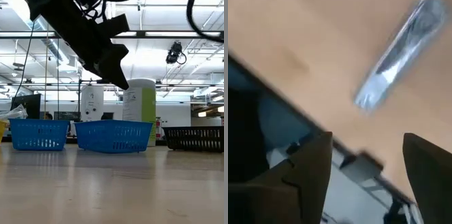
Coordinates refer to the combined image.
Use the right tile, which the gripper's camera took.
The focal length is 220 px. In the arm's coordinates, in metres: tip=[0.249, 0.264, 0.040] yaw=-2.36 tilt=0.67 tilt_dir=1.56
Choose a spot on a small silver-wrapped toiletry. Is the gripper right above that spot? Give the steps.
Small silver-wrapped toiletry: pixel (403, 49)
Spot straight below the gripper: (404, 86)
Gap right in the image ~ -0.005 m
Gap up in the image ~ 0.026 m
Image right, in the arm's axes = (cos(yaw), sin(yaw)) = (cos(-2.36), sin(-2.36)) = (-0.710, -0.704)
Image up, in the arm's axes = (-sin(yaw), cos(yaw)) = (0.704, -0.710)
Move = gap right * image right + gap up * image up = -0.005 * (-0.710, -0.704) + 0.026 * (0.704, -0.710) = (0.022, -0.015) m
Target = tip + move = (0.249, 0.264) + (0.022, -0.015) = (0.271, 0.249) m
Distance to move = sqrt(0.022**2 + (-0.015)**2) = 0.027 m
Lined up (within 0.02 m)? 0.027 >= 0.02, so no
